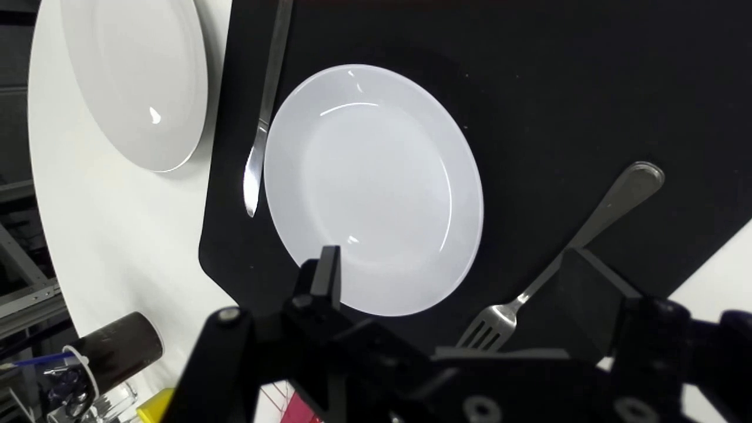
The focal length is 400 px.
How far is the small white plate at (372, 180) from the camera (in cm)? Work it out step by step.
Actual size: about 18.6 cm
Edges: (280, 107), (468, 268)
Size in the image = sqrt((468 - 280)^2 + (268 - 107)^2) = 248 px
Depth = focal length * actual size / size in the image = 400 * 18.6 / 248 = 30.0 cm
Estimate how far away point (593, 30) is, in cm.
20.7
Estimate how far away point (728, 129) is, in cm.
19.1
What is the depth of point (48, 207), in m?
0.714
